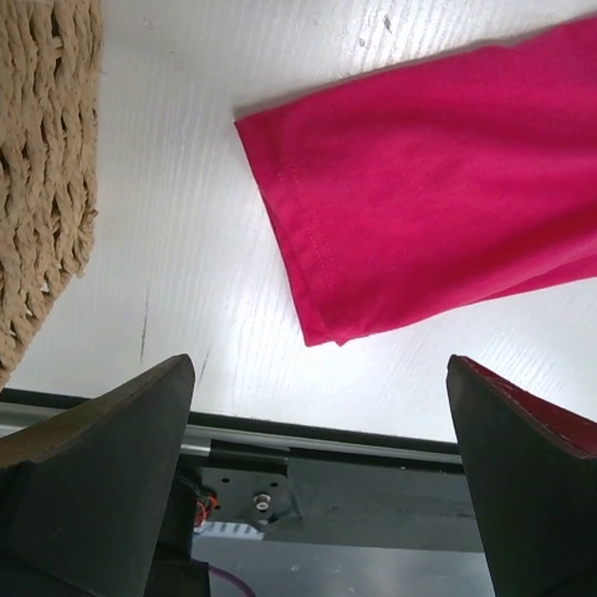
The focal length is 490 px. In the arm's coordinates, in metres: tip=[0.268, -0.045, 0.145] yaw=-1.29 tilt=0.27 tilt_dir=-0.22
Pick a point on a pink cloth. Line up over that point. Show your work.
Pink cloth: pixel (488, 173)
Spot straight below the gripper: (290, 198)
Gap right in the image ~ 0.098 m
Gap up in the image ~ 0.010 m
Image right, in the arm's axes = (cos(yaw), sin(yaw)) = (cos(-1.29), sin(-1.29)) = (0.277, -0.961)
Image up, in the arm's axes = (-sin(yaw), cos(yaw)) = (0.961, 0.277)
Move = gap right * image right + gap up * image up = 0.098 * (0.277, -0.961) + 0.010 * (0.961, 0.277) = (0.037, -0.091) m
Goal = tip + move = (0.268, -0.045) + (0.037, -0.091) = (0.305, -0.136) m
Length of the move = sqrt(0.037**2 + (-0.091)**2) = 0.098 m
Already lined up (within 0.02 m)? 0.098 >= 0.02, so no
